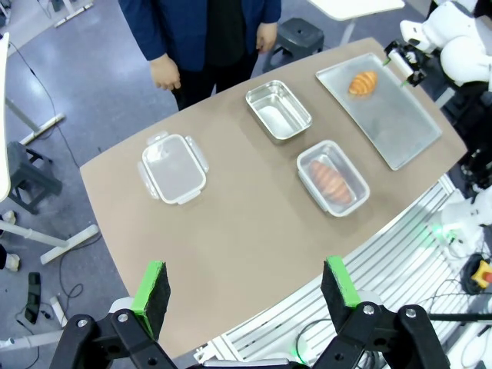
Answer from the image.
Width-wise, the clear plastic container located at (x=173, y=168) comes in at 0.178m.
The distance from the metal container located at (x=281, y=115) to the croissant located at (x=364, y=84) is 0.309m.
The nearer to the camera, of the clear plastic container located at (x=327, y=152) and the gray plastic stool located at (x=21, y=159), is the clear plastic container.
